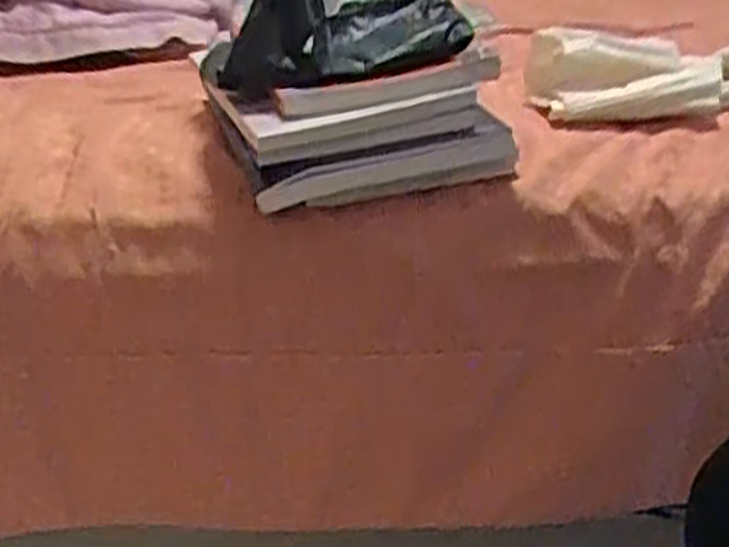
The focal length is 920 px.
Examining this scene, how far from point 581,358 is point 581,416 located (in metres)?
0.045

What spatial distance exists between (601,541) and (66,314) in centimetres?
45.4

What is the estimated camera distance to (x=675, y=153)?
2.057 ft

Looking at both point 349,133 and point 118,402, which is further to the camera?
point 118,402

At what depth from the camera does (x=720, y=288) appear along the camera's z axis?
588 mm

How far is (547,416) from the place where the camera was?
2.052ft

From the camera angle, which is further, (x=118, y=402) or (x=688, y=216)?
(x=118, y=402)

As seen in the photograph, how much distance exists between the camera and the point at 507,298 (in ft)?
1.993

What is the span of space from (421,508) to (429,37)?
0.331 meters

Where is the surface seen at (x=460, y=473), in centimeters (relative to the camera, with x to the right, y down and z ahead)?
(6.9, 14.3, 65.9)

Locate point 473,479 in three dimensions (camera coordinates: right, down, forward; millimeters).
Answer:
(78, 147, 657)

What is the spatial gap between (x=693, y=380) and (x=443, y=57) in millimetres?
268

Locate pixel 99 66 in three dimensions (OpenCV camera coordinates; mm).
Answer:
(-295, -231, 1018)

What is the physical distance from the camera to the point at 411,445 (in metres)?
0.648

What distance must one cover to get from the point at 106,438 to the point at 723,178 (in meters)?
0.468

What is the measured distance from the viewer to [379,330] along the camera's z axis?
642mm

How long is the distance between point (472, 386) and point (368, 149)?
0.176 meters

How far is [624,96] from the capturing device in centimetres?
68.0

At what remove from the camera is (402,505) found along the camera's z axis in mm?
666

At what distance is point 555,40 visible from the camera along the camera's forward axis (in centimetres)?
65.8

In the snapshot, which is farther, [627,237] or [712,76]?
[712,76]
